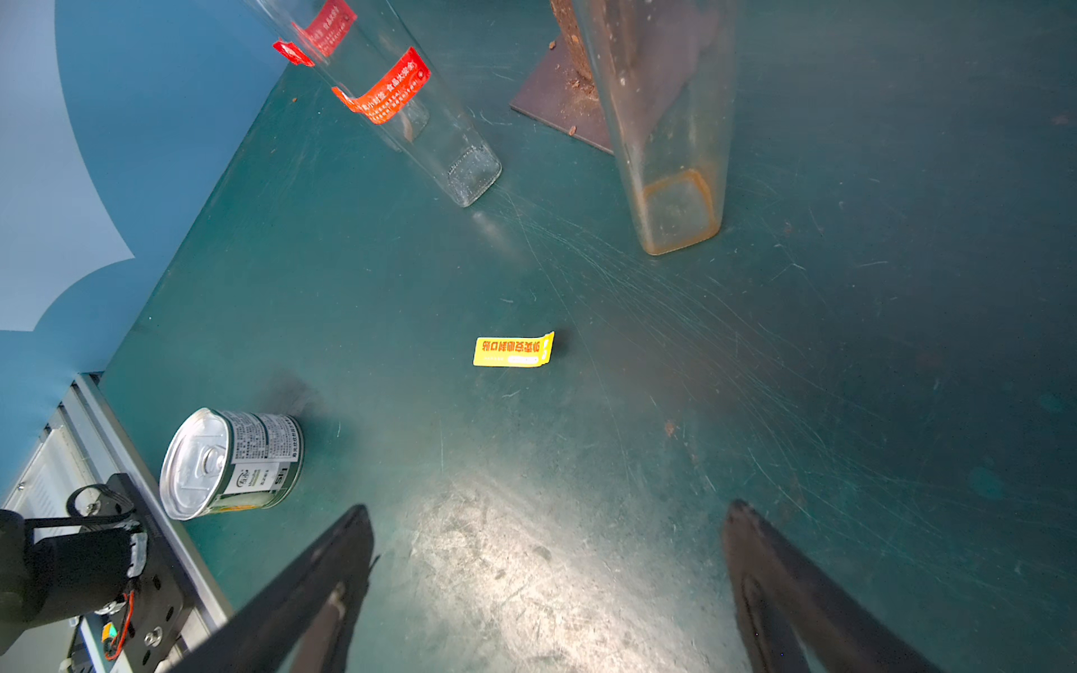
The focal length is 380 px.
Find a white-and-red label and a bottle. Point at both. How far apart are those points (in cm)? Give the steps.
White-and-red label: pixel (379, 104), depth ≈ 25.5 cm
Bottle: pixel (349, 38), depth ≈ 22.4 cm
Difference across the image ≈ 2.1 cm
Depth difference = 25.5 - 22.4 = 3.1 cm
Total distance = sqrt(difference across the image^2 + depth difference^2) = sqrt(2.1^2 + 3.1^2) = 3.7 cm
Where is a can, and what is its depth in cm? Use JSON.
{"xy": [233, 459], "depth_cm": 29.3}
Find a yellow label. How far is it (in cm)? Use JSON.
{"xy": [499, 351], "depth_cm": 29.5}
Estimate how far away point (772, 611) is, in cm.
8.1
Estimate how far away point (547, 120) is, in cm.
34.5
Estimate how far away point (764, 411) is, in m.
0.221
